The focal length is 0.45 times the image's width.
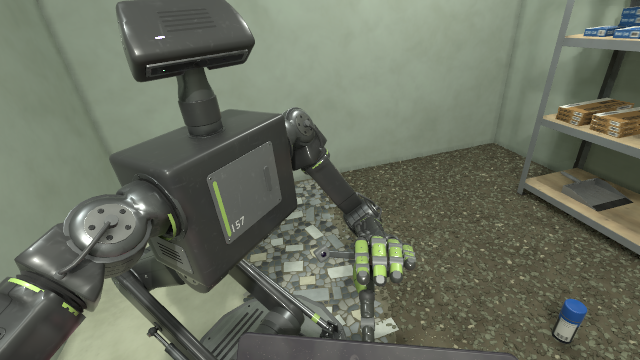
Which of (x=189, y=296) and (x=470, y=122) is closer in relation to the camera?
(x=189, y=296)

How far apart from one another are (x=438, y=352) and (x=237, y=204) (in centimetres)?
38.3

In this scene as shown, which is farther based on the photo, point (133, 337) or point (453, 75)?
point (453, 75)

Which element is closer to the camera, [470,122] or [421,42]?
[421,42]

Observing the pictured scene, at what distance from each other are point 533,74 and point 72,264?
2.787 metres

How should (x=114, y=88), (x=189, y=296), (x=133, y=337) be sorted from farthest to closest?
(x=114, y=88), (x=189, y=296), (x=133, y=337)

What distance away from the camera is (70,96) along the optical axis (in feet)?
5.627

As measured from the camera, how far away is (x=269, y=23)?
188.4 centimetres

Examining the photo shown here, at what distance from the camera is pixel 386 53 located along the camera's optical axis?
7.029 ft

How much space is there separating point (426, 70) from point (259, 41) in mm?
1239

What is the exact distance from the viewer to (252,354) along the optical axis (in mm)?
381

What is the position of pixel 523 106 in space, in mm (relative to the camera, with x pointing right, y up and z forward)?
(1593, 575, 2362)

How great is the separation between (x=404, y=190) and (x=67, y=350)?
6.583ft

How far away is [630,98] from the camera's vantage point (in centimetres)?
168.5

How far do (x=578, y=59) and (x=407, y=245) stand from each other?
2.312m

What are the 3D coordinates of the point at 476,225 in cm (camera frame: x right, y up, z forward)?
(91.3, -26.5, 176.0)

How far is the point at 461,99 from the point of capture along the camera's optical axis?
2456 millimetres

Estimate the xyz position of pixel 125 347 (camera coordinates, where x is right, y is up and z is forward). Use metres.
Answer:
(-0.826, -0.711, 1.281)

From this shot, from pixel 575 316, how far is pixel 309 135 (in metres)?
1.144

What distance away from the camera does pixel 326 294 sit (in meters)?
1.427

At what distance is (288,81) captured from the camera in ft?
6.789

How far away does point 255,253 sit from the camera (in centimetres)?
172.5

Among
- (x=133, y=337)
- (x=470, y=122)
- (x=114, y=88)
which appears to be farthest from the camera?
(x=470, y=122)
